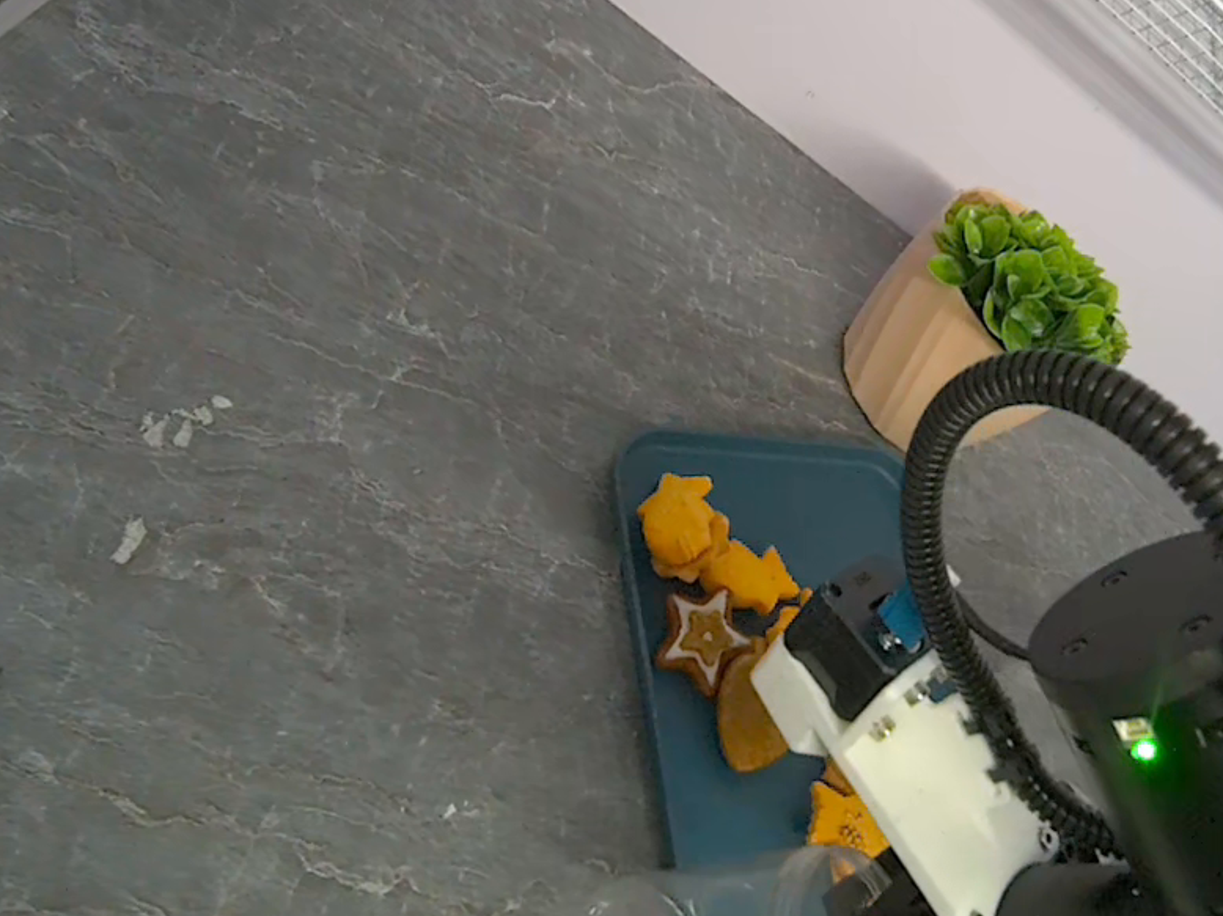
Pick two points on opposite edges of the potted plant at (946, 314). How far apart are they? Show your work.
Real span: about 16.0 cm
Edges: (843, 356), (1089, 258)
Apparent span = sqrt((1089 - 843)^2 + (356 - 258)^2) = 265 px
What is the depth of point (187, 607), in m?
0.41
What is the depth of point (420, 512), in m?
0.48
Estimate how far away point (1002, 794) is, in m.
0.26
